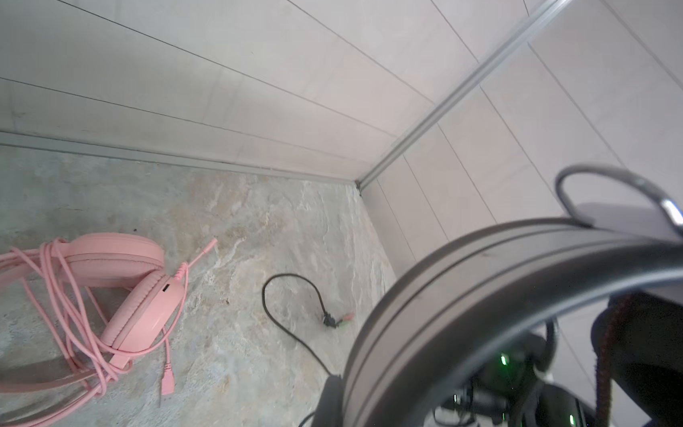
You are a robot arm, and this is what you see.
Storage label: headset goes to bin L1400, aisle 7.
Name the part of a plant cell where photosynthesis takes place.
The chloroplast
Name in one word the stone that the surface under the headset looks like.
Marble
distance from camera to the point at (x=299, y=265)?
0.601 metres
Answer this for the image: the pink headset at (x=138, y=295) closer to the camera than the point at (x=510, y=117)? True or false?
True
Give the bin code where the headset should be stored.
The headset should be stored in bin L1400.
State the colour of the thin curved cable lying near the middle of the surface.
Black
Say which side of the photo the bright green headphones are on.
The headphones are pink, on the left.
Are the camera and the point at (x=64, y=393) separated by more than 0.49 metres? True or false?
False
